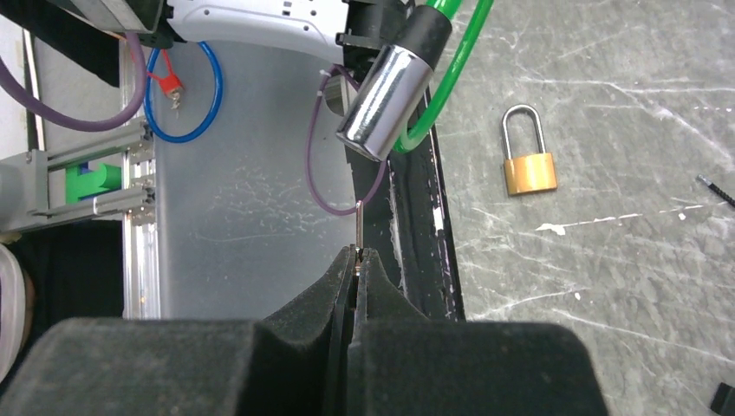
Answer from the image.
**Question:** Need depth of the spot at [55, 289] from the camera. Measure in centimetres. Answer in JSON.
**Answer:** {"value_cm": 81.0}

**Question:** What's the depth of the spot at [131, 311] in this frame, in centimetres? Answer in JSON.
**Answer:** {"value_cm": 66.9}

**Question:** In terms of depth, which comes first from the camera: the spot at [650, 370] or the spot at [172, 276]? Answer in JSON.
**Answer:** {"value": "spot at [650, 370]"}

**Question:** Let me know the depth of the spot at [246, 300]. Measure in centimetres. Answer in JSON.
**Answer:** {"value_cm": 58.8}

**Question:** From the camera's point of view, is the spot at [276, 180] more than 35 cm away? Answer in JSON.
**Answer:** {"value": true}

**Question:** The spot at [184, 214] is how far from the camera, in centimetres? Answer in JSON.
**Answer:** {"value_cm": 65.1}

